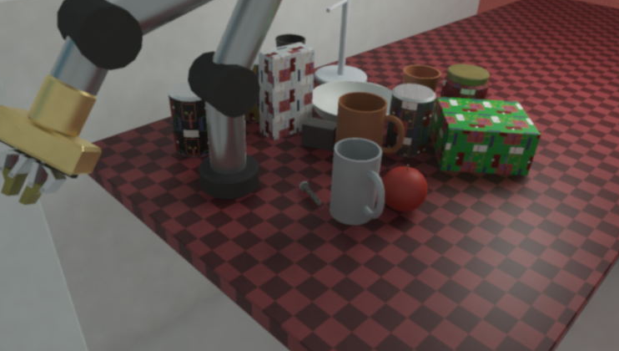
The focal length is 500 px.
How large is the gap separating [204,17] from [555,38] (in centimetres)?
103.7

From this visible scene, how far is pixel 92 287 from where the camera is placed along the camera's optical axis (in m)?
1.34

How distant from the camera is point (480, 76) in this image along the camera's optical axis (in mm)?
925

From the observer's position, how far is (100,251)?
1.31m

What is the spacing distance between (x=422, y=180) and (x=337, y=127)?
188mm

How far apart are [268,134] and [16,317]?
1222 millimetres

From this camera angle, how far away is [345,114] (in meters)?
0.80

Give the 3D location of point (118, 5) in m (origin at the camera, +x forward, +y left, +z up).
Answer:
(0.564, 0.213, 0.189)

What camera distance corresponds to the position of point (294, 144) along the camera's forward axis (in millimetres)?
905

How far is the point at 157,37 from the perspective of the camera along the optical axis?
1.18 meters

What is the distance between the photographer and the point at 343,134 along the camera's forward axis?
2.709 feet

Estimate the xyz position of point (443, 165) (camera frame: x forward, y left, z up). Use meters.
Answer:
(0.841, -0.225, 0.017)

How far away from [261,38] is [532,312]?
0.48 meters

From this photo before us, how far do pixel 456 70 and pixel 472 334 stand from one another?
1.803 feet

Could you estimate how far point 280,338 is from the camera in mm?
567

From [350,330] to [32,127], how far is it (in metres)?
0.42

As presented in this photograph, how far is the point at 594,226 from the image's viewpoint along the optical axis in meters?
0.73

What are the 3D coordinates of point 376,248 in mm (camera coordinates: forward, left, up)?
(672, -90, -98)

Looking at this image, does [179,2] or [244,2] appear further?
[244,2]
